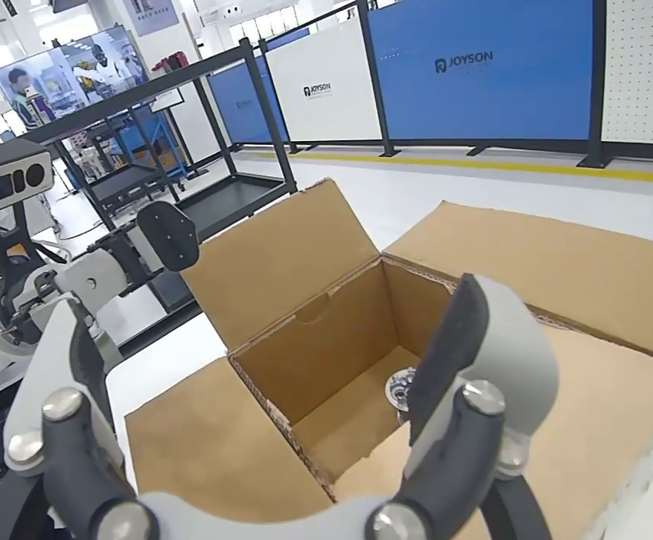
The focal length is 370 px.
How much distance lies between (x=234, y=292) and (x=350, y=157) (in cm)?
313.9

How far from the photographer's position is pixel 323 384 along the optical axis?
0.502 m

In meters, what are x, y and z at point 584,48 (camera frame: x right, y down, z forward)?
(1.294, -1.092, 1.886)

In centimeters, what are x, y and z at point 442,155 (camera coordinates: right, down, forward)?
(85.9, -82.4, 284.2)

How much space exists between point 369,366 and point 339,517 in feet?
1.622

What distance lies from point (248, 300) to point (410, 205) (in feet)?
6.660

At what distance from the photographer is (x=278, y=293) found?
441mm

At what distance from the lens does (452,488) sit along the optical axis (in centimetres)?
6.7

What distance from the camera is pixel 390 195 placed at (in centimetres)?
251.0

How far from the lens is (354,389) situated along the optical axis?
0.519m

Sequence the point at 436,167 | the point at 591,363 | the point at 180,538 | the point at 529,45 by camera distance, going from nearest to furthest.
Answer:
the point at 180,538, the point at 591,363, the point at 529,45, the point at 436,167

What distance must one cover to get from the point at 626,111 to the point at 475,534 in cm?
241.2

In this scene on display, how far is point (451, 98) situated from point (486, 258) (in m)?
2.516

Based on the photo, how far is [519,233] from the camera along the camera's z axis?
0.428 meters

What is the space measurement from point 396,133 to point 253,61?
2419mm

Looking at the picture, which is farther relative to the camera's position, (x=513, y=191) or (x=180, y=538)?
(x=513, y=191)

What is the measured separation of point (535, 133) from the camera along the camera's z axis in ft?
7.627

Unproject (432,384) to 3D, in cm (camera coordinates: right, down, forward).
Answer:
(2.5, 2.9, 9.4)

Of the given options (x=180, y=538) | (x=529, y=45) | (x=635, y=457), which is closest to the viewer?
(x=180, y=538)

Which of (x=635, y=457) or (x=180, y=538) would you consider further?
(x=635, y=457)

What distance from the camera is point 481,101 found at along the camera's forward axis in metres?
2.428

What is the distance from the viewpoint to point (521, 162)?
2353 mm

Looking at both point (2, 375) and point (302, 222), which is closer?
point (2, 375)
